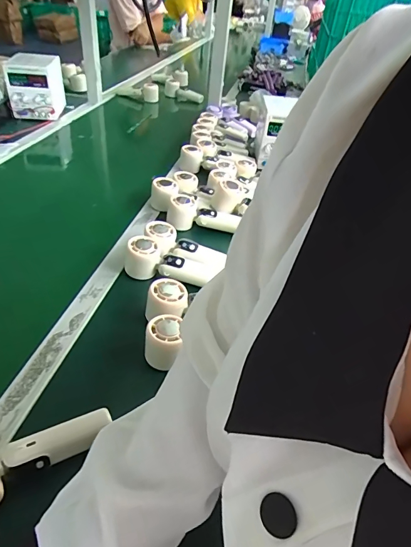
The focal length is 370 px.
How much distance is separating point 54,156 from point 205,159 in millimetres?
528

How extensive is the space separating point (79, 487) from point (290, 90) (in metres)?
1.823

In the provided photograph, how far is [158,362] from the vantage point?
1.580 ft

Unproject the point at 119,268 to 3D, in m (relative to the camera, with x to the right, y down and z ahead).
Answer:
(-0.153, -0.008, 0.661)

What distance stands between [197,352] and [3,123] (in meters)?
1.122

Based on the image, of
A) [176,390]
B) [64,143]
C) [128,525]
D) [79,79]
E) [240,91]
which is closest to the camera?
[128,525]

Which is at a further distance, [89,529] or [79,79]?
[79,79]

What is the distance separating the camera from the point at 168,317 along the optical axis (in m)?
0.501

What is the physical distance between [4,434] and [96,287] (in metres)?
0.256

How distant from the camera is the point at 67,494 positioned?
28.8 centimetres

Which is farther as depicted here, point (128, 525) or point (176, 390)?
point (176, 390)

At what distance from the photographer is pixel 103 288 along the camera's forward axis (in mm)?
612

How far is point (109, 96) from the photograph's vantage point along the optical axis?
1477 millimetres

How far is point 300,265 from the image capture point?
7.20 inches

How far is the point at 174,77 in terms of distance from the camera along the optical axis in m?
1.592

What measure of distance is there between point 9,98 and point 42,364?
98.1cm

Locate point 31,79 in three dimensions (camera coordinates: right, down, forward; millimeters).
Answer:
(-501, -558, 1087)

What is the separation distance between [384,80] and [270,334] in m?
0.123

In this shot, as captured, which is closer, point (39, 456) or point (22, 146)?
point (39, 456)

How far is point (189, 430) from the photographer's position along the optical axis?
283mm

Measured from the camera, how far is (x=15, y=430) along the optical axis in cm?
41.6

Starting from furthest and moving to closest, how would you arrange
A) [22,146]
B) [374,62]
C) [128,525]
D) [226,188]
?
[22,146]
[226,188]
[128,525]
[374,62]

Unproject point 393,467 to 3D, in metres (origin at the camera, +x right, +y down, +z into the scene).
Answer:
(0.065, 0.067, 0.127)
